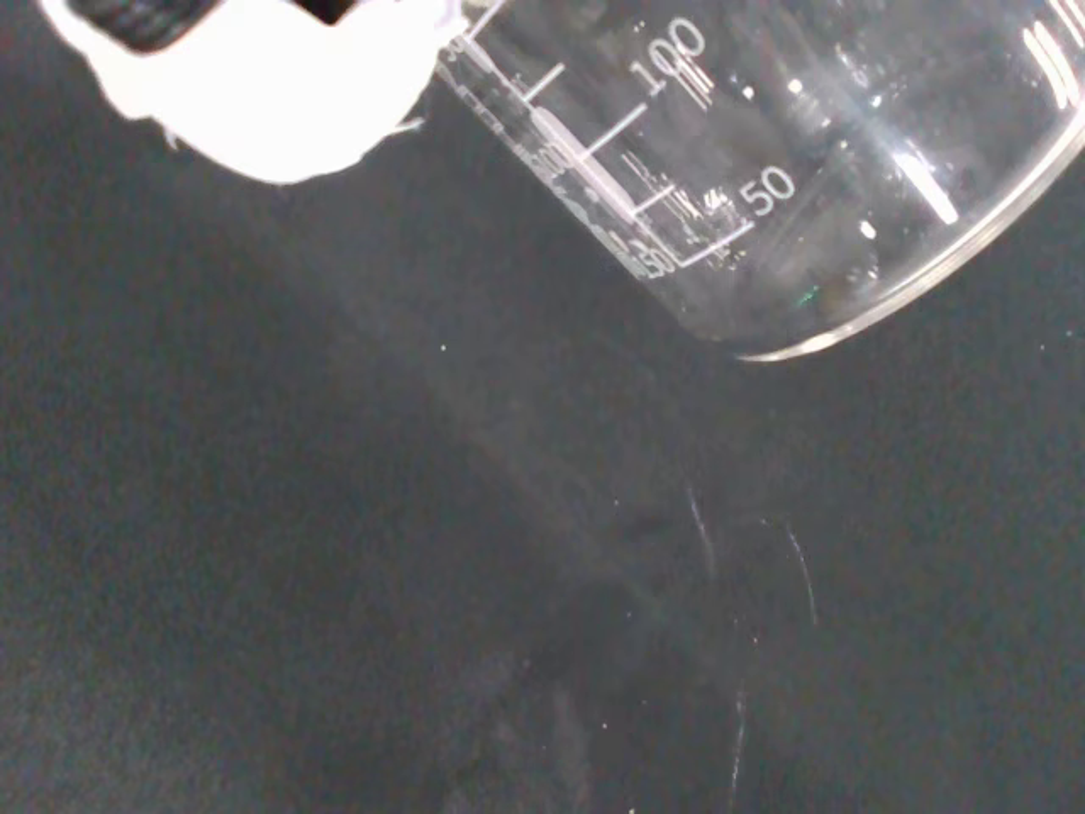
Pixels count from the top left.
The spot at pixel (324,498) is 0.0 cm above the table.
